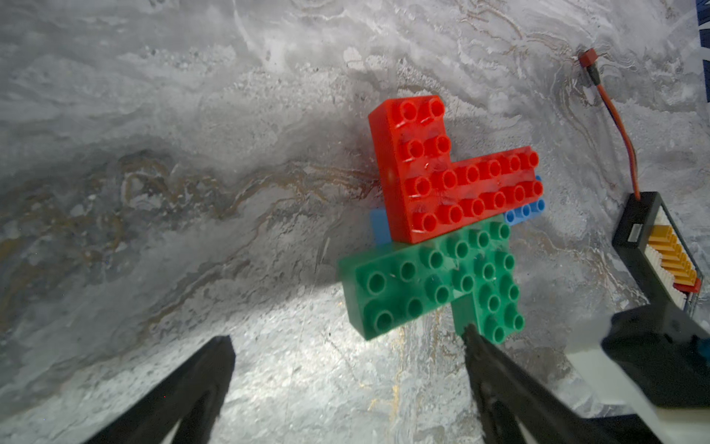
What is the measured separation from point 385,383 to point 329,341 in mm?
47

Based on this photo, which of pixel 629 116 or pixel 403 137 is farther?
pixel 629 116

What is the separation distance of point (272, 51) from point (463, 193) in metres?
0.122

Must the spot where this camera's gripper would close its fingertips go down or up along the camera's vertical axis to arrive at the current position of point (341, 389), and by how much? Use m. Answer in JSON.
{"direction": "down", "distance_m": 0.045}

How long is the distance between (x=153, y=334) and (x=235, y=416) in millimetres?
54

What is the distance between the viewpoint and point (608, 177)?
0.248 metres

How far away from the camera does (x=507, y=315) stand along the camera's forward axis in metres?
0.136

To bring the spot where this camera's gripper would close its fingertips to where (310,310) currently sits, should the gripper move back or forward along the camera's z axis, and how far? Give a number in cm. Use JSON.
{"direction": "forward", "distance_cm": 4.0}

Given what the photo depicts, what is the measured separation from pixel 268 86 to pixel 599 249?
1.049 ft

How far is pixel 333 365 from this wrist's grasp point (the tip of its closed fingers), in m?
0.056

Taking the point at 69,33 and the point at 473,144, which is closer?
the point at 69,33

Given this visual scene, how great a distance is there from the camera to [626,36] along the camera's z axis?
0.269m

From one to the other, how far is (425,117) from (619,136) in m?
0.285

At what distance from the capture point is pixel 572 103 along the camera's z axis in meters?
0.228

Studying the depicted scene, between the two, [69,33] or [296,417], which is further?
[296,417]

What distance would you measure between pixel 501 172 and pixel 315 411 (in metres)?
0.160

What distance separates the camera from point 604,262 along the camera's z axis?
242mm

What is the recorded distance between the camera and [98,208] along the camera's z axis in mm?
104

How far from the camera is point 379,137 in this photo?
12.3cm

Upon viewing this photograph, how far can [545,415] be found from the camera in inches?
2.40

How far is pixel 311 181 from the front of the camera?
0.137m

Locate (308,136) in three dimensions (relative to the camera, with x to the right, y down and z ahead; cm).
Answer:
(-2.3, -3.8, 13.7)

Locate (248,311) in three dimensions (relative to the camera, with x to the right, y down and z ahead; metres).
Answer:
(-0.050, 0.048, 0.124)

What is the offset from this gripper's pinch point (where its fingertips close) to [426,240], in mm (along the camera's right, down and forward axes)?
(37, -37, 23)

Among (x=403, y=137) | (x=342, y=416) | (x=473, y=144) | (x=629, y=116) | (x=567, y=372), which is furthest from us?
(x=629, y=116)

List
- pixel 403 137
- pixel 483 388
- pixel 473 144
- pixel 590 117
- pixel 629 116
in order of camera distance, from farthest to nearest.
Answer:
pixel 629 116, pixel 590 117, pixel 473 144, pixel 403 137, pixel 483 388

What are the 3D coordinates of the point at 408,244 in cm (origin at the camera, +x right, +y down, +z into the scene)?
(2.8, 1.5, 11.8)
